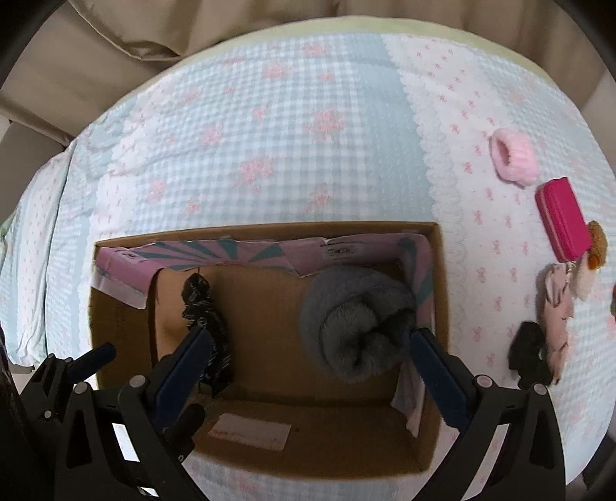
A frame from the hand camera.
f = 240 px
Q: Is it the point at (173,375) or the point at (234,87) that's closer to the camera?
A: point at (173,375)
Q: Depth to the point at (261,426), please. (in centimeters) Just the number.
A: 17.1
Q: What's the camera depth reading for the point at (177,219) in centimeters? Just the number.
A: 27.2
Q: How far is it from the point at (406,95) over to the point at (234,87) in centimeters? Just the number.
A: 26.5
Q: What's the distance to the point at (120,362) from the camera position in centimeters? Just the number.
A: 19.4
